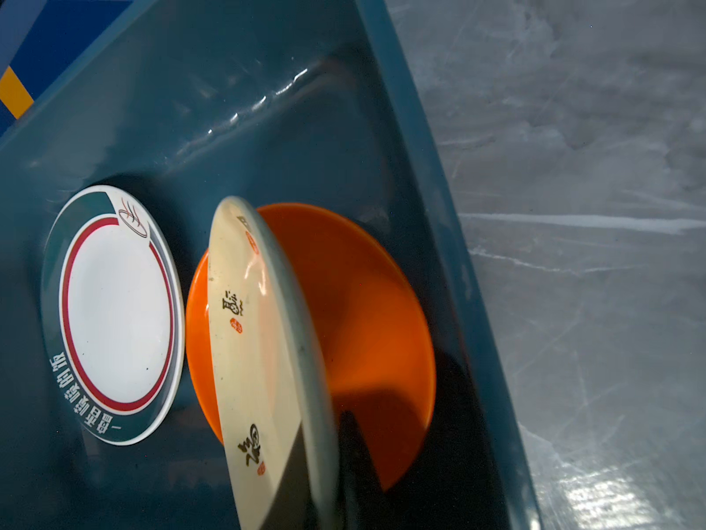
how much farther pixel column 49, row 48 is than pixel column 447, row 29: 43 mm
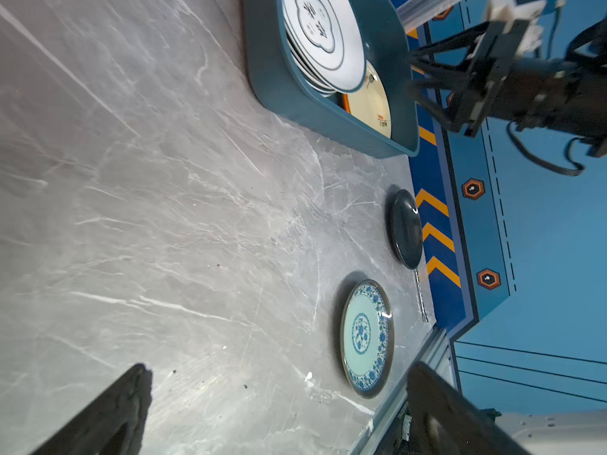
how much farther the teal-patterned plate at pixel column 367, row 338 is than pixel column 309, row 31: 94 mm
